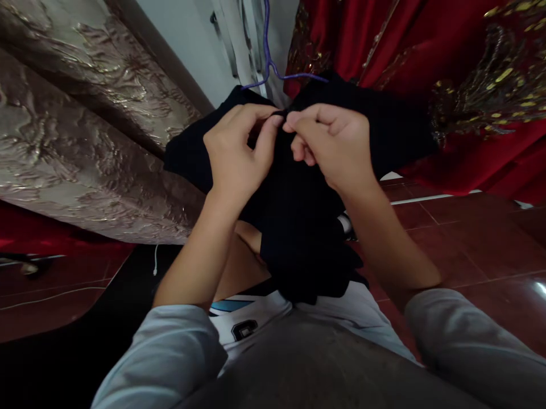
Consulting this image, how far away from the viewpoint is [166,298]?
24.4 cm

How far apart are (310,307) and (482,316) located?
0.31m

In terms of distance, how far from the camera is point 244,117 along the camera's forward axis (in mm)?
167

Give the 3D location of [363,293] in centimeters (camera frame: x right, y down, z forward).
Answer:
(22.1, 28.4, 42.8)

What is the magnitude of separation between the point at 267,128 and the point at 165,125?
1.050 ft

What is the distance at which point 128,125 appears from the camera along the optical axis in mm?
382

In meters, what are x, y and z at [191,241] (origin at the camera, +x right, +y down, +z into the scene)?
(-0.103, 0.063, 0.235)

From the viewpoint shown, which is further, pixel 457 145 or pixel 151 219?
pixel 151 219

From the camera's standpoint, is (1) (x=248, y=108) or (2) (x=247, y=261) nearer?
(1) (x=248, y=108)

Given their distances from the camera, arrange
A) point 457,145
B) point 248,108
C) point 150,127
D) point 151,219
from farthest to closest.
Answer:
point 151,219, point 150,127, point 457,145, point 248,108

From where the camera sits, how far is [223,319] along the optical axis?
0.40m

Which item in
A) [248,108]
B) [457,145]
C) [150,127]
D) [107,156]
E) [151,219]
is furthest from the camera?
[151,219]

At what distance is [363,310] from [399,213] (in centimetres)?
100.5

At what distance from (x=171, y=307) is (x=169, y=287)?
31 mm

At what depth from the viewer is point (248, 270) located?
0.44m

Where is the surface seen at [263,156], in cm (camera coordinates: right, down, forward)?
(-1.0, -6.8, 19.2)

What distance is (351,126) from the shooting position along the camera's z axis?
16.2 centimetres

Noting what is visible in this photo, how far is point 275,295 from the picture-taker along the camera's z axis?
44.2 cm

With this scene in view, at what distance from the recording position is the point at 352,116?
0.16m

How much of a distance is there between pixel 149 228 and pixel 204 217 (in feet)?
1.13

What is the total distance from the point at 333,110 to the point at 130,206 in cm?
44.4

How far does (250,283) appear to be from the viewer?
43.2 centimetres

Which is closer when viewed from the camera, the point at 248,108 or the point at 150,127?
the point at 248,108
